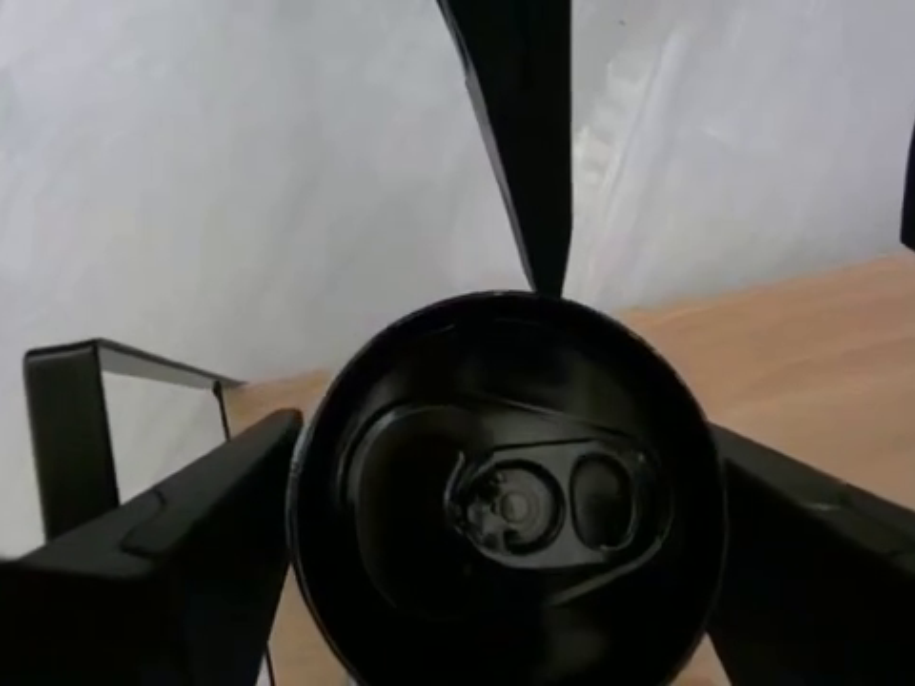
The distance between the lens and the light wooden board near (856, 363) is 25.3 cm.
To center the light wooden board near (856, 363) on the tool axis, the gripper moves 17.1 cm to the right and 4.0 cm down.
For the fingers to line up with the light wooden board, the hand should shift 17.1 cm to the right.
